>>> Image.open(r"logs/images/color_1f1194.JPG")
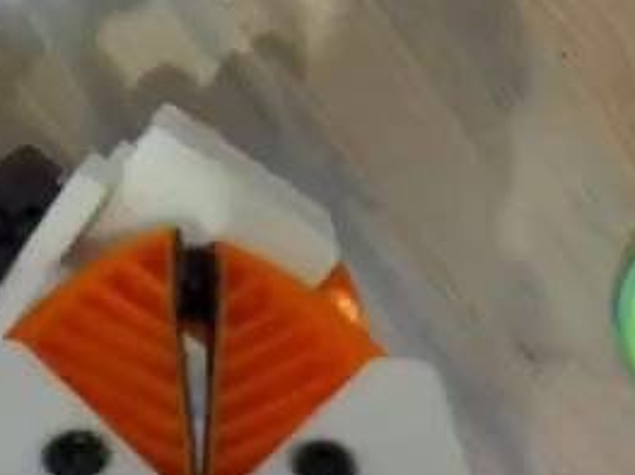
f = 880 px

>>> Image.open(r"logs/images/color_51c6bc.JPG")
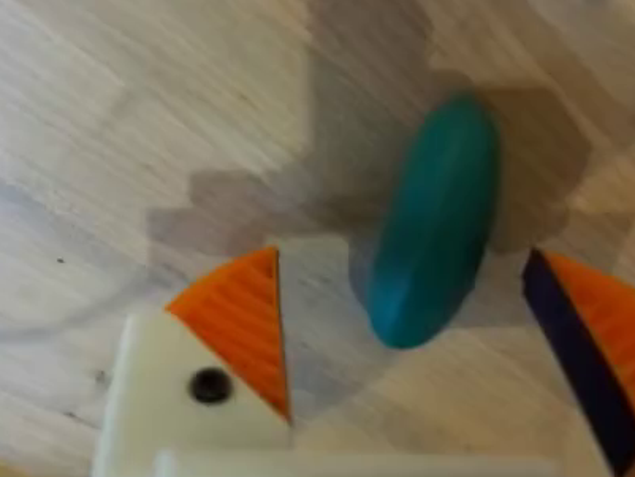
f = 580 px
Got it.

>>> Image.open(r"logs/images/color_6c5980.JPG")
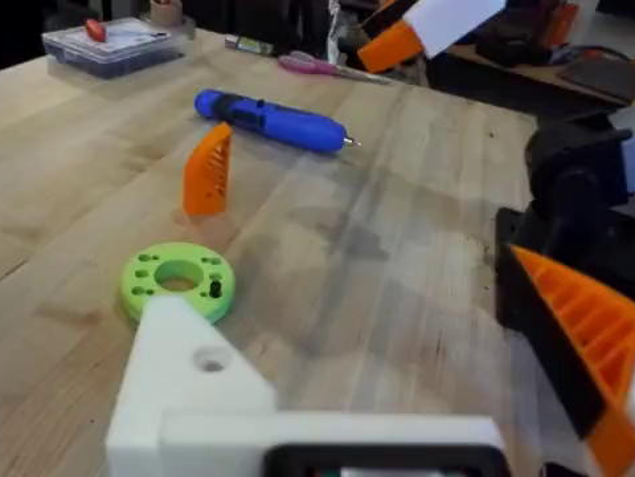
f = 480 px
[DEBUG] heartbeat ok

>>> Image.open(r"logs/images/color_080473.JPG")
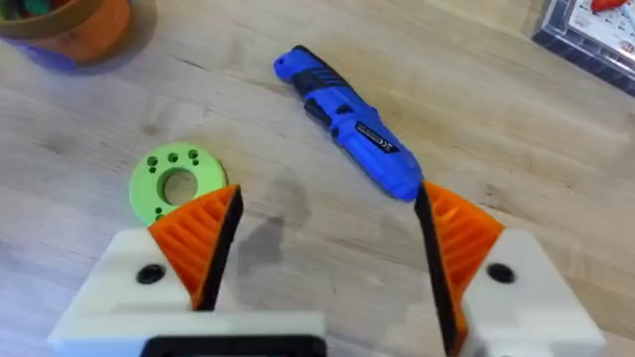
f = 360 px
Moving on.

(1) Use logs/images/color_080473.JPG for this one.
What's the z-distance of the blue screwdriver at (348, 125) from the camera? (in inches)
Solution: 14.4 inches
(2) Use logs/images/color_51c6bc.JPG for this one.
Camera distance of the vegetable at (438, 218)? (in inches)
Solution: 6.8 inches
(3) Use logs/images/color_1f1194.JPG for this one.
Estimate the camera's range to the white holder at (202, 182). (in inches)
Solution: 7.5 inches
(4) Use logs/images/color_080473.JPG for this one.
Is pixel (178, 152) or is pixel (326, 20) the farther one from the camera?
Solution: pixel (326, 20)
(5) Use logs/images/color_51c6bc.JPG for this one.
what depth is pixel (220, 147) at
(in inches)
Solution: 7.2 inches
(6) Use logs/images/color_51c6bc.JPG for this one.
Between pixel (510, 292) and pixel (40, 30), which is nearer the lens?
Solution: pixel (40, 30)
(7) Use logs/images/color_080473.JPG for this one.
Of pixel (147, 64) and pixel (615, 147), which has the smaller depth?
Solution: pixel (147, 64)
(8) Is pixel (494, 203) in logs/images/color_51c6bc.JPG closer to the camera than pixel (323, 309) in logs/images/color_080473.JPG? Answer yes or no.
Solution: yes
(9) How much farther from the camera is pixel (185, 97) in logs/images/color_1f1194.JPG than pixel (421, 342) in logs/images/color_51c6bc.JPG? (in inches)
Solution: 6.1 inches
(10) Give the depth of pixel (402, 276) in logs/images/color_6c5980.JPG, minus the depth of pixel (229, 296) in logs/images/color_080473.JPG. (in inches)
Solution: 4.1 inches
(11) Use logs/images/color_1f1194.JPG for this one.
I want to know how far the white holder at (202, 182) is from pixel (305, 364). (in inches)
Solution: 2.1 inches
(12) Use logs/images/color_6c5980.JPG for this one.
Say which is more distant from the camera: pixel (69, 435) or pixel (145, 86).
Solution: pixel (145, 86)
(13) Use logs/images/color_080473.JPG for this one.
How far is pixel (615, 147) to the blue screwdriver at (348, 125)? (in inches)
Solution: 13.8 inches
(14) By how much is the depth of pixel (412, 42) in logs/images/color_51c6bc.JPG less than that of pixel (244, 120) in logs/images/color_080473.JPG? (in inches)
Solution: 8.6 inches
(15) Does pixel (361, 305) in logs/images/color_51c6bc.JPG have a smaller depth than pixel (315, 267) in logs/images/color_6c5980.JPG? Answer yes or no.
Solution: yes
